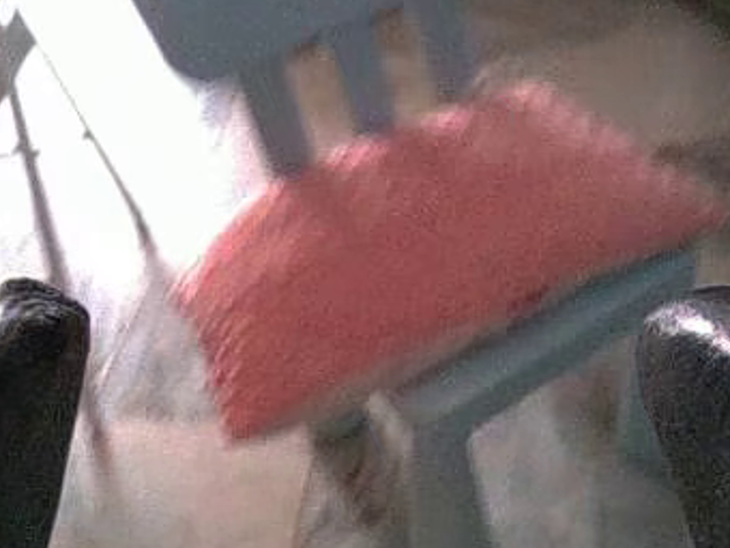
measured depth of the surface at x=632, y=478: 921 millimeters
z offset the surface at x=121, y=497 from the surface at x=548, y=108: 173 millimeters
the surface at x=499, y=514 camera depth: 914 millimeters
